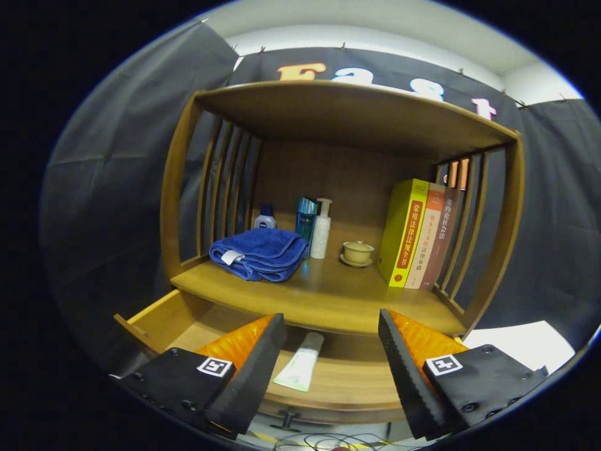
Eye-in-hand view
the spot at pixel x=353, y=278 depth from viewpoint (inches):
18
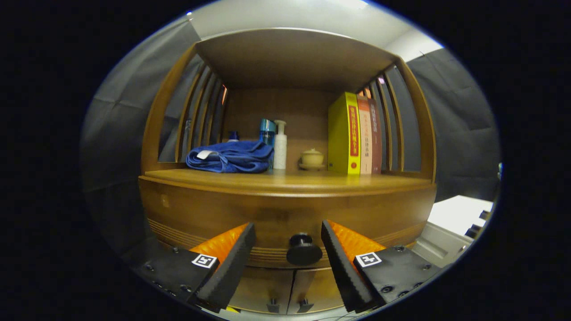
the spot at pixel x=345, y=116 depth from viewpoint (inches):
15
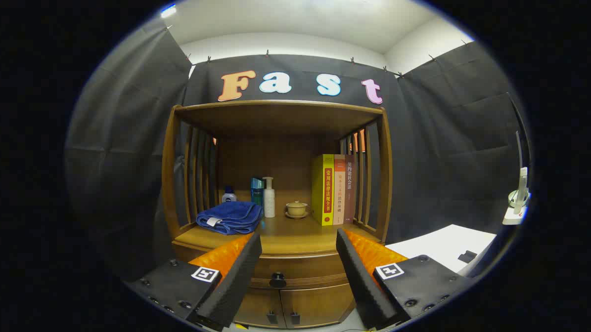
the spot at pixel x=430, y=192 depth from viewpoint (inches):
33
